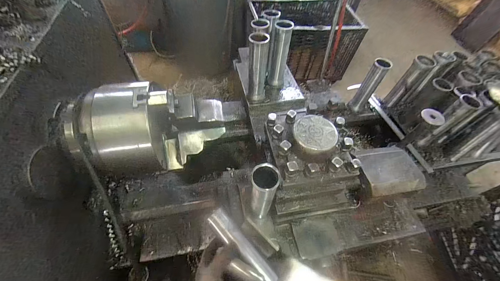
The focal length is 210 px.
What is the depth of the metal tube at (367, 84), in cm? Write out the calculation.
Edges: (387, 59), (351, 109)
True size ≈ 21.0 cm
Apparent size = sqrt((387 - 351)^2 + (109 - 59)^2) = 62 px
Depth = focal length * true size / apparent size = 210 * 21.0 / 62 = 71.1 cm
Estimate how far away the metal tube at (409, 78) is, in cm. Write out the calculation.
Edges: (430, 57), (384, 104)
True size ≈ 22.8 cm
Apparent size = sqrt((430 - 384)^2 + (104 - 57)^2) = 66 px
Depth = focal length * true size / apparent size = 210 * 22.8 / 66 = 72.5 cm
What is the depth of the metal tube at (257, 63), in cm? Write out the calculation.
Edges: (259, 32), (258, 101)
True size ≈ 19.7 cm
Apparent size = sqrt((259 - 258)^2 + (101 - 32)^2) = 69 px
Depth = focal length * true size / apparent size = 210 * 19.7 / 69 = 60.0 cm
